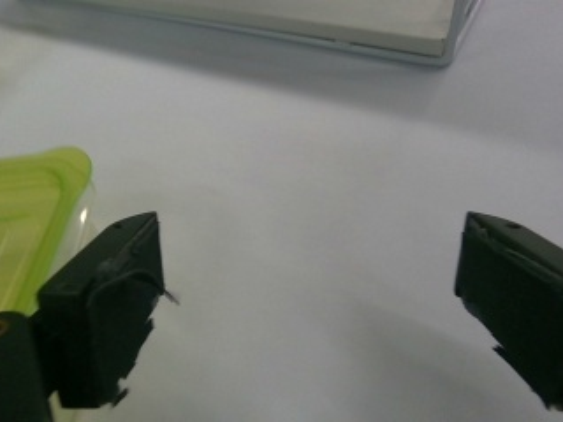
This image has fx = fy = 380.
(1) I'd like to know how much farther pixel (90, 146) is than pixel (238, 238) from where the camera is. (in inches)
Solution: 2
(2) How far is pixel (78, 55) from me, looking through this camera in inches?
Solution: 11
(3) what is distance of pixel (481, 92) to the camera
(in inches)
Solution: 7
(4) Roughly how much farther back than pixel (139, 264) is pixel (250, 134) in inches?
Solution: 4
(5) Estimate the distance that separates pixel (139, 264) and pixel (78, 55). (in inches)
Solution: 10
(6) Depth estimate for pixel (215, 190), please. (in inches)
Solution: 7
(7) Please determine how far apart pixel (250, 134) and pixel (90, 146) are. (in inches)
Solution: 4
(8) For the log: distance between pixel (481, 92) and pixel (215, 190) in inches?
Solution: 5
